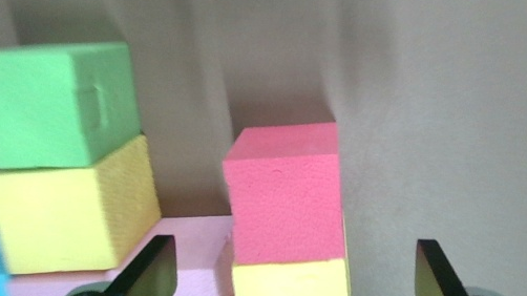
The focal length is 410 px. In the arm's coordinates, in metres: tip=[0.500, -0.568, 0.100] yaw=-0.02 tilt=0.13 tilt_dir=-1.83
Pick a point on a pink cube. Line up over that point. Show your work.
Pink cube: at (285, 190)
Where the gripper would land: (302, 222)
Gap right in the image ≈ -0.008 m
Gap up in the image ≈ 0.017 m
Image right, in the arm's axes = (cos(yaw), sin(yaw)) = (cos(-0.02), sin(-0.02)) = (1.000, -0.020)
Image up, in the arm's axes = (-sin(yaw), cos(yaw)) = (0.020, 1.000)
Move = gap right * image right + gap up * image up = -0.008 * (1.000, -0.020) + 0.017 * (0.020, 1.000) = (-0.008, 0.017) m
Goal = tip + move = (0.500, -0.568) + (-0.008, 0.017) = (0.492, -0.551) m
Length of the move = sqrt((-0.008)^2 + 0.017^2) = 0.019 m
Already lined up (within 0.02 m)? 0.019 < 0.02, so yes
